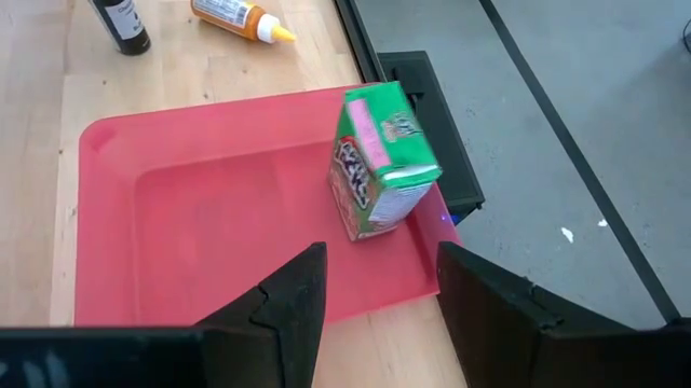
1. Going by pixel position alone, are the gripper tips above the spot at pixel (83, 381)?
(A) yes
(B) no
(A) yes
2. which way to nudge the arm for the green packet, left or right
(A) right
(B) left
(A) right
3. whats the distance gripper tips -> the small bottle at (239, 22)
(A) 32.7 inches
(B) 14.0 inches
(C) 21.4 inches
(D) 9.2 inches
(B) 14.0 inches
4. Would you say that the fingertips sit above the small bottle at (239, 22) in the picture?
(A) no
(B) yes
(A) no
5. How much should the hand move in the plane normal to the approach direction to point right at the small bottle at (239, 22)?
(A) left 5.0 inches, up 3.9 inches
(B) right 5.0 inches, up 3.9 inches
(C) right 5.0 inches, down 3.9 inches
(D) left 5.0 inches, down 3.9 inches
(A) left 5.0 inches, up 3.9 inches
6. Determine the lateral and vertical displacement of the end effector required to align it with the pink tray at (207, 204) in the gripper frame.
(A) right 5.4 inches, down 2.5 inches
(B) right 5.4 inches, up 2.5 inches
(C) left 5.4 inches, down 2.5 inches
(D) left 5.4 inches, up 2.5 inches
(C) left 5.4 inches, down 2.5 inches
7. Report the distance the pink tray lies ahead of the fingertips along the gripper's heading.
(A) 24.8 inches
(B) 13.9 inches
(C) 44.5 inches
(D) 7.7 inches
(D) 7.7 inches
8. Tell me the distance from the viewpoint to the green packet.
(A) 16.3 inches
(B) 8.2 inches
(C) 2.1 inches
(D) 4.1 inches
(B) 8.2 inches
